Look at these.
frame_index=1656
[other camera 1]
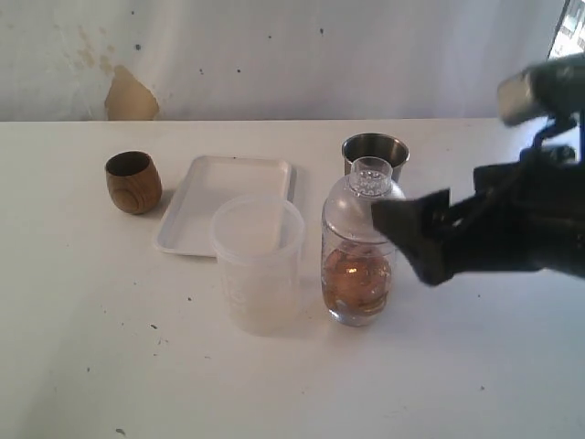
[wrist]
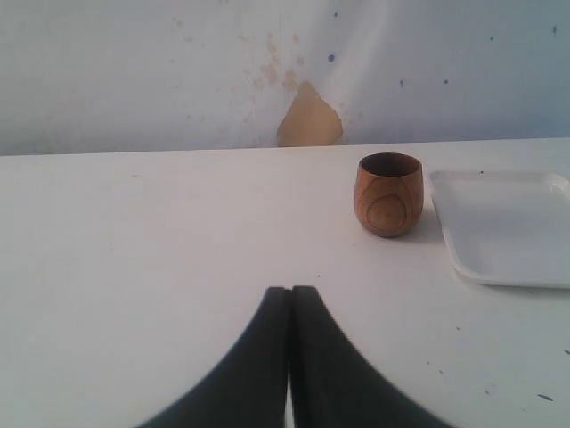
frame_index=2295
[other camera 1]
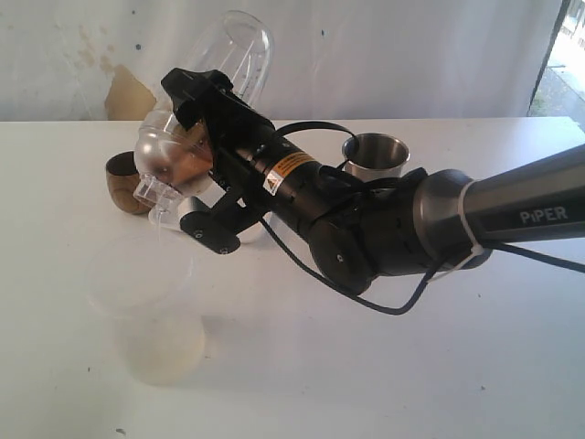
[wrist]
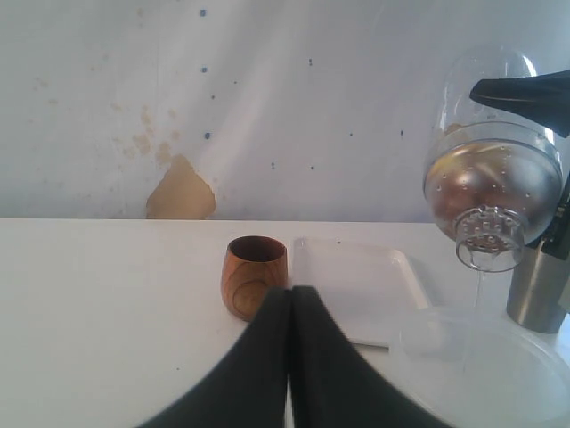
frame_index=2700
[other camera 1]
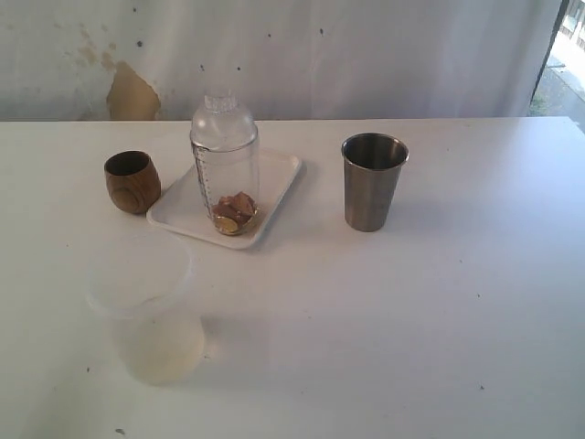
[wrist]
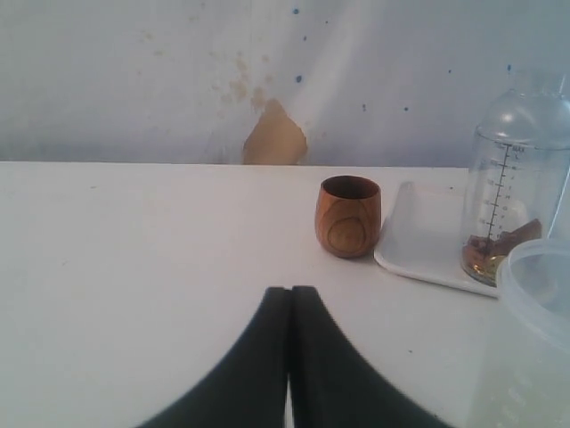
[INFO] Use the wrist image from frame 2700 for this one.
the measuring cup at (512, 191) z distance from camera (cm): 35
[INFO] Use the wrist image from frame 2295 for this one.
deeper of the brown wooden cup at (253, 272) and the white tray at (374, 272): white tray
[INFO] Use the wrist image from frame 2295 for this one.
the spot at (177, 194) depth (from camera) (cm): 63
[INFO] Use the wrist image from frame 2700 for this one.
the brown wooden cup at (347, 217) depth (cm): 40
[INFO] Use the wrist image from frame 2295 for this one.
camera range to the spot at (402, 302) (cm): 47
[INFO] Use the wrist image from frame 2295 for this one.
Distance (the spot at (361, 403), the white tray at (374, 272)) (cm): 48
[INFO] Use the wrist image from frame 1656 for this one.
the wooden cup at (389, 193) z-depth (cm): 39
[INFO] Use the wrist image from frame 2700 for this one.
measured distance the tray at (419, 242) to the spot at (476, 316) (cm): 11
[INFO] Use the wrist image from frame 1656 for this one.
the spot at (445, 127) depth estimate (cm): 63
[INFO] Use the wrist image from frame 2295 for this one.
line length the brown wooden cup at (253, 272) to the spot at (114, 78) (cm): 33
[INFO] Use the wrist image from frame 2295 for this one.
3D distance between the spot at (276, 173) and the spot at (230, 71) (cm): 16
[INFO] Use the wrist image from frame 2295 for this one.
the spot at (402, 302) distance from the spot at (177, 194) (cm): 34
